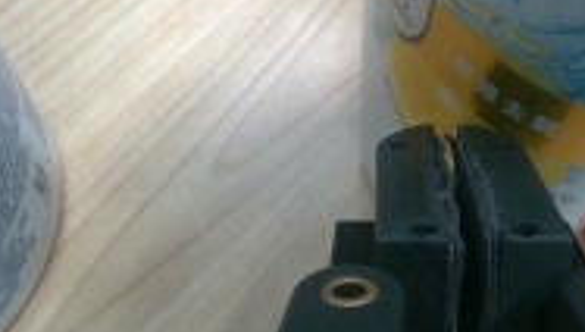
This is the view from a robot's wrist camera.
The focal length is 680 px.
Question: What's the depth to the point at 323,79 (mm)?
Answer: roughly 168 mm

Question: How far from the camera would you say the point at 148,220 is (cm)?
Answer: roughly 15.0 cm

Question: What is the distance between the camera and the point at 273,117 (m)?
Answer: roughly 0.162 m

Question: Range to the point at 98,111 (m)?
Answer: roughly 0.164 m

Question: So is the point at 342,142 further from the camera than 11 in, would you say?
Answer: no

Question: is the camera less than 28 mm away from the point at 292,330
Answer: no

